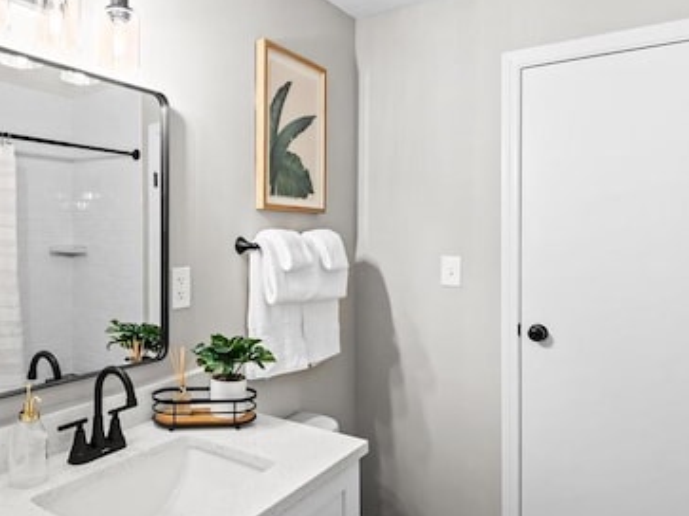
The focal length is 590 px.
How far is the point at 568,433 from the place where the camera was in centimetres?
224

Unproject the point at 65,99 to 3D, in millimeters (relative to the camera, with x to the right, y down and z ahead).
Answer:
(-647, -369, 1284)

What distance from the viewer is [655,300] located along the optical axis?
2109 mm

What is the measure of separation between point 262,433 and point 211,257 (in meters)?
0.56

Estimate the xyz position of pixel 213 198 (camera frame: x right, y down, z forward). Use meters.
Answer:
(-0.40, -0.18, 1.77)

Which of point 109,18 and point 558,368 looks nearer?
point 109,18

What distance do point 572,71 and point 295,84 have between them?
95cm

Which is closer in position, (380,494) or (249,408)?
(249,408)

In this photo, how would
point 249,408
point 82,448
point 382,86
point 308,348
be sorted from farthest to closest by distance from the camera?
point 382,86 → point 308,348 → point 249,408 → point 82,448

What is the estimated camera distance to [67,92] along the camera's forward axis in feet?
4.22

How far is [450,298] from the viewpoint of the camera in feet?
7.93

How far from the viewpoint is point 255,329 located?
6.20 feet

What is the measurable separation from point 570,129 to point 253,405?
145cm

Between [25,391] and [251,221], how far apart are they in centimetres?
92

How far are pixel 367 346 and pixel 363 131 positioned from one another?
35.9 inches

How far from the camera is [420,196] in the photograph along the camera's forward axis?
2.46 metres

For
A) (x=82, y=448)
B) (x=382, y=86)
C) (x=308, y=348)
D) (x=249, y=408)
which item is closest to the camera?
(x=82, y=448)

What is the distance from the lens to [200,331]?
174 cm

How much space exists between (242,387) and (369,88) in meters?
1.50

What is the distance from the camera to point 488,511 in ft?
7.80

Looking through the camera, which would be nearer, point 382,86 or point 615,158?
point 615,158

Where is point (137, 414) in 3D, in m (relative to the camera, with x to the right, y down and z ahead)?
(-0.54, 0.41, 1.48)

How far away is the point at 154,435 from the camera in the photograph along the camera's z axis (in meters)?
1.43
